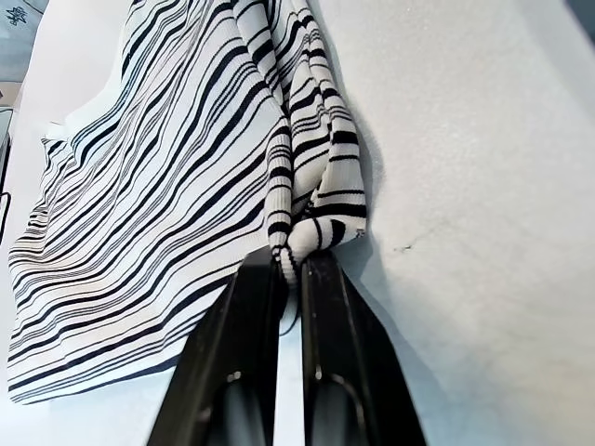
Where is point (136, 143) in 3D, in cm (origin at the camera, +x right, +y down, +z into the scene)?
(-11.1, -6.5, 19.2)

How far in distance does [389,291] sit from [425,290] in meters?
0.010

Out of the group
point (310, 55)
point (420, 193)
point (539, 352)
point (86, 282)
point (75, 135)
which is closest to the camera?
point (539, 352)

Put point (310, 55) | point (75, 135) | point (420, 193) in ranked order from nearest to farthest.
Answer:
1. point (420, 193)
2. point (310, 55)
3. point (75, 135)

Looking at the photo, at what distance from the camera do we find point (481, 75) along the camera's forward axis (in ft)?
0.266

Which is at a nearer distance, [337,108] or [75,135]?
[337,108]

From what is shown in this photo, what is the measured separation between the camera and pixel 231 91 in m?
0.131

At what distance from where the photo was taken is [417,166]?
0.088 meters

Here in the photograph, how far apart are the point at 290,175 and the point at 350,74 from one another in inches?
1.82

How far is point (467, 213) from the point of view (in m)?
0.078

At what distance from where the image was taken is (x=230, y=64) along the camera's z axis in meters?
0.133

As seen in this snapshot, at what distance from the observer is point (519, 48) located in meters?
0.076

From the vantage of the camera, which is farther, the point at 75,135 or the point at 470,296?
the point at 75,135

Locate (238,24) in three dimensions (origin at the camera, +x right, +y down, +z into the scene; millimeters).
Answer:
(-29, -103, 135)

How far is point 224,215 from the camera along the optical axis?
126 millimetres

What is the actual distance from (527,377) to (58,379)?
24.7cm

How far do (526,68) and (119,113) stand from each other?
0.247 metres

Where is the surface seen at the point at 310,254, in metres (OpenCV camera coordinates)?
(0.003, 0.005, 0.081)

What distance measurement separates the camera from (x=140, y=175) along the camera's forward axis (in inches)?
7.08

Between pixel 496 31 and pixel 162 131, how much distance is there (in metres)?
0.166

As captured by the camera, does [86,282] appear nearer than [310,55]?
No

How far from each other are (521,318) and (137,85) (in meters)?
0.254

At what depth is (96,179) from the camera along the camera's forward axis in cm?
22.2
